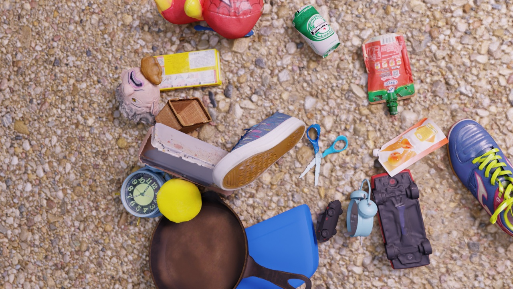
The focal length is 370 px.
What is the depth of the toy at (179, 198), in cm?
75.7
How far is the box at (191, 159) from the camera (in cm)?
72.9
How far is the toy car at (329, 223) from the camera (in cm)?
74.9
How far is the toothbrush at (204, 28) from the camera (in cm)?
78.7
